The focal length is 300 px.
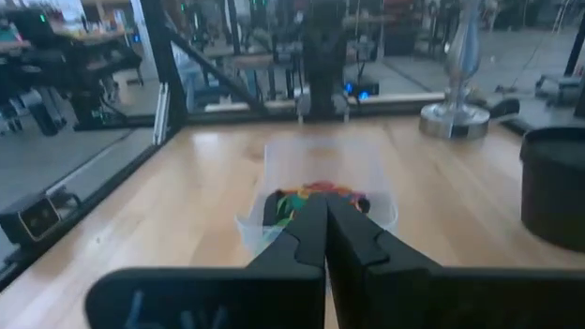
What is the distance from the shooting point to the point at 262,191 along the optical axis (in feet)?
1.502

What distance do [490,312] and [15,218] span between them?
1.516 feet

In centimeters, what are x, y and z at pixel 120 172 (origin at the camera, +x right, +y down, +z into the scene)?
(-30.7, 1.5, 54.1)

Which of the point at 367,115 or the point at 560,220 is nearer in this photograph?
the point at 560,220

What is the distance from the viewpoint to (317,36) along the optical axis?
0.537 m

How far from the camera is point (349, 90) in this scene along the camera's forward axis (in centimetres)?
73.0

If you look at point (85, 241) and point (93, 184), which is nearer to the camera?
point (85, 241)

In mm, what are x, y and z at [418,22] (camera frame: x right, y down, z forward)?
(1587, -1794, 3804)

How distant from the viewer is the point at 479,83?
3388mm

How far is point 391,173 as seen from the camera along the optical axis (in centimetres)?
48.3

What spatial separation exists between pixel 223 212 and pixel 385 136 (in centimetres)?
37.9

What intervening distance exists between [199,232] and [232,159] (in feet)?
0.708

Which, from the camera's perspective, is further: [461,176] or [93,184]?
[93,184]

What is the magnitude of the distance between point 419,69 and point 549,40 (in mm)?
1928

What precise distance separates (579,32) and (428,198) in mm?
4721

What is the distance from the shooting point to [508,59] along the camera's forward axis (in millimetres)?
3905

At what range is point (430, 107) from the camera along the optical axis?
65.4 centimetres

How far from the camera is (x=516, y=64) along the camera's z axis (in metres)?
3.802

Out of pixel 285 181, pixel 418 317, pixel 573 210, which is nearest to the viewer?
pixel 418 317

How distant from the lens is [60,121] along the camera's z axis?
779 mm

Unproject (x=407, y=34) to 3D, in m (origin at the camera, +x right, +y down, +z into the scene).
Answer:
(1.463, -1.661, 3.858)

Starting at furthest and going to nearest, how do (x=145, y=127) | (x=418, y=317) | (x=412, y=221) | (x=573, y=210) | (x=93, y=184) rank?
1. (x=145, y=127)
2. (x=93, y=184)
3. (x=412, y=221)
4. (x=573, y=210)
5. (x=418, y=317)

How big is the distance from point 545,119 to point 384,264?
3.436 meters
